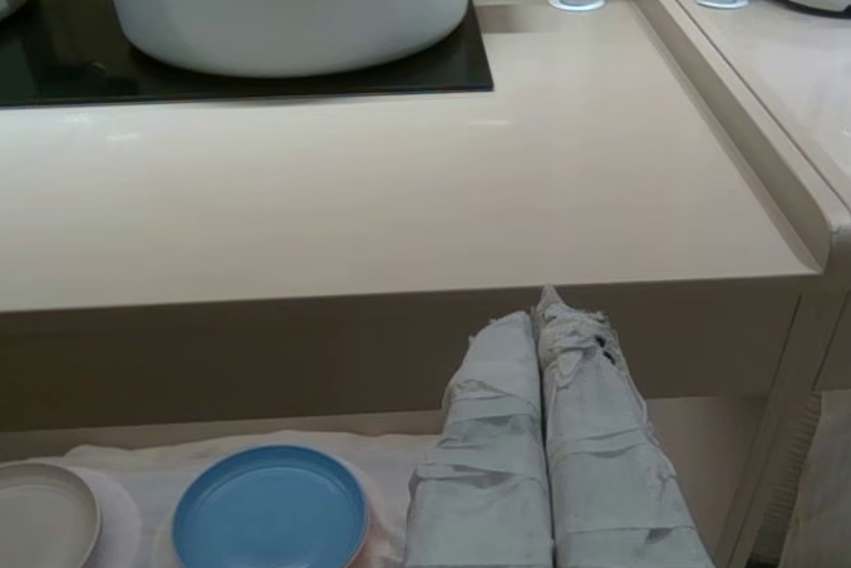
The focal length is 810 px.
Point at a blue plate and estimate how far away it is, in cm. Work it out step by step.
Location: (269, 525)
Endpoints: (177, 555), (361, 494)
Span in pixels = √((361 − 177)² + (555 − 494)²) = 194 px
Real span ≈ 19.3 cm
Distance = focal length × real span / span in pixels = 810 × 19.3 / 194 = 80.6 cm
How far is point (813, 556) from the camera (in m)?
0.822
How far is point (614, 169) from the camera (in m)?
0.563
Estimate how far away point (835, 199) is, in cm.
48.3
